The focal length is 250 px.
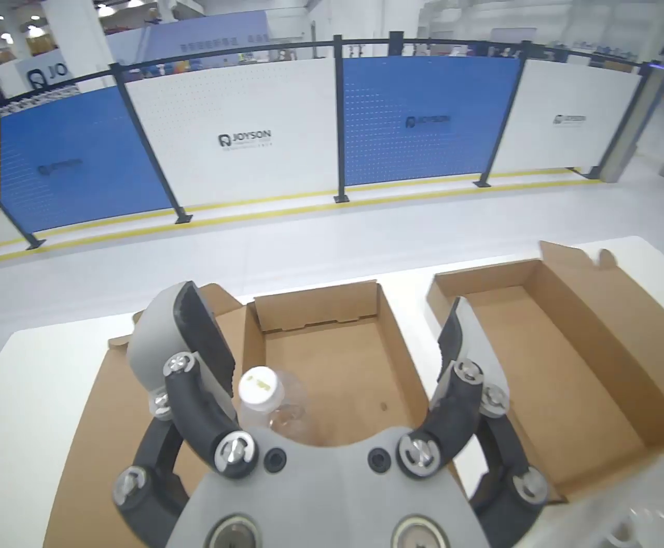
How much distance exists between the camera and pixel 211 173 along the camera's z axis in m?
2.043

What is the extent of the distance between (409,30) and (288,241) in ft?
6.754

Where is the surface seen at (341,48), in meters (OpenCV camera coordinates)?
(0.099, -1.611, 1.610)

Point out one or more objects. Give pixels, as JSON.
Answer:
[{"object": "clear bottle", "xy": [261, 385]}]

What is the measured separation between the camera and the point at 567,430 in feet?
0.992

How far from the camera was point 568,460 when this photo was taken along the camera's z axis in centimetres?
27.9

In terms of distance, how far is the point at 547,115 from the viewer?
2048mm

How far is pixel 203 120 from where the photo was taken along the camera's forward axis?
176.4 centimetres

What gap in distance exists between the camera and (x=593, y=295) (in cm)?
38.6

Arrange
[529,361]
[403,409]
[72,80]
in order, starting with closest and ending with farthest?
[403,409], [529,361], [72,80]

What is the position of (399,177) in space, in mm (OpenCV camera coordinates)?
(692, -1016, 2337)

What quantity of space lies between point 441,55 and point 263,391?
251.6 centimetres

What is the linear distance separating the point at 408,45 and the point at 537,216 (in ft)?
5.489

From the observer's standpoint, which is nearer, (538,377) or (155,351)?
(155,351)

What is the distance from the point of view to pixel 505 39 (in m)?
2.020

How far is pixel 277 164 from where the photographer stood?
208.8 centimetres

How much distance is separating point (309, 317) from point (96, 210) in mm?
2672

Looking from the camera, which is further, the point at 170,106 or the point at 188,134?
the point at 188,134
